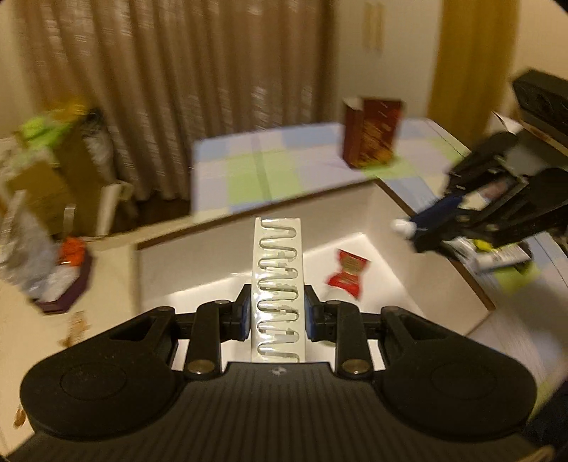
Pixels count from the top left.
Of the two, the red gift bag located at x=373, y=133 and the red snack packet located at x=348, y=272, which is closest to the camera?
the red snack packet

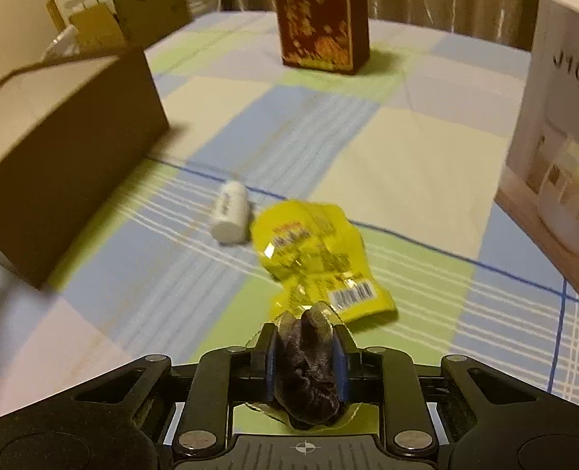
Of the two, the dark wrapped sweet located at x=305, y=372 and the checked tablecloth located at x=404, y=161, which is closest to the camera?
the dark wrapped sweet

